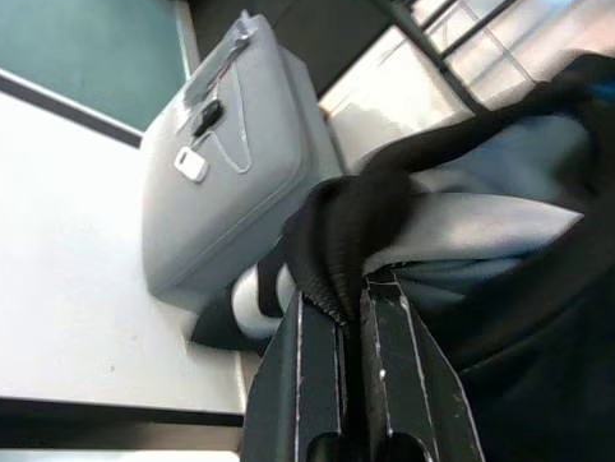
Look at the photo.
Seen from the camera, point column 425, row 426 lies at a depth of 0.065 metres.
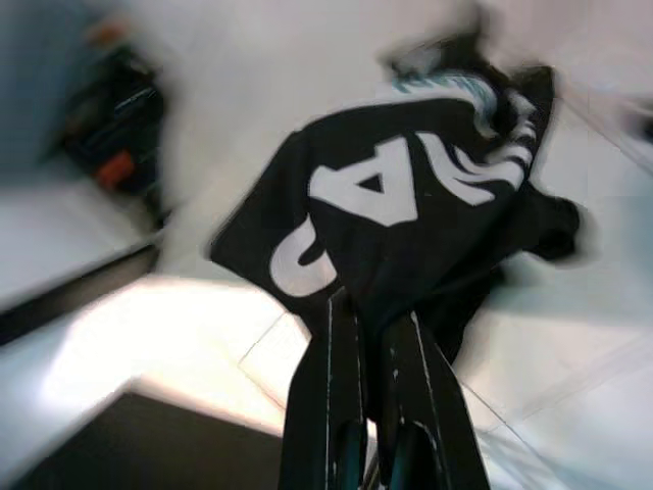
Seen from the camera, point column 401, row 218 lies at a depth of 0.119 metres.
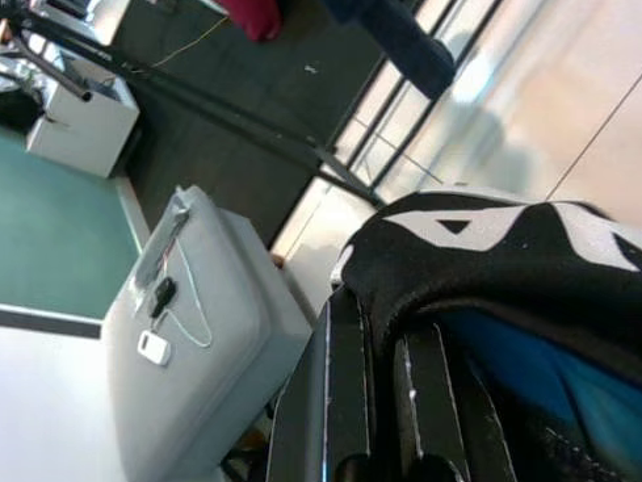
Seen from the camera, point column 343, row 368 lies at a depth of 0.075 metres.
